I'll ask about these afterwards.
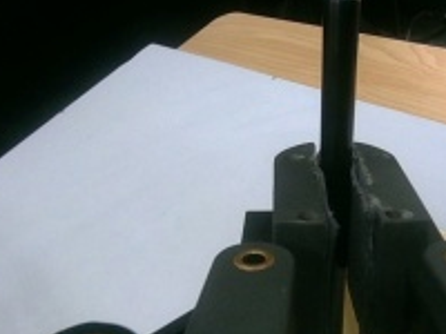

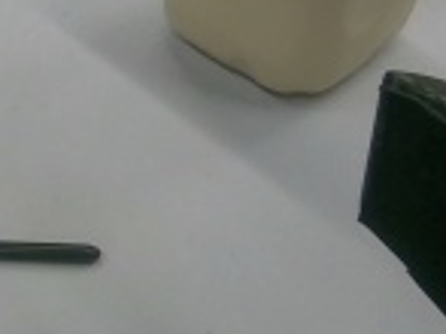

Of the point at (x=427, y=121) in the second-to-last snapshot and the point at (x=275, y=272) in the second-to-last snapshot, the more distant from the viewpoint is the point at (x=427, y=121) in the second-to-last snapshot.
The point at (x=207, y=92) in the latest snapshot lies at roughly 262 mm from the camera.
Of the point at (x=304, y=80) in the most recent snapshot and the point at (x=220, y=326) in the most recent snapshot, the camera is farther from the point at (x=304, y=80) in the most recent snapshot.
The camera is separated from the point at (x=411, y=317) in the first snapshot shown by 77 mm.
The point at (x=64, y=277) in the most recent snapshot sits 200 mm from the camera.
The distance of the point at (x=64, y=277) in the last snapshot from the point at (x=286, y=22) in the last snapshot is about 114 mm.
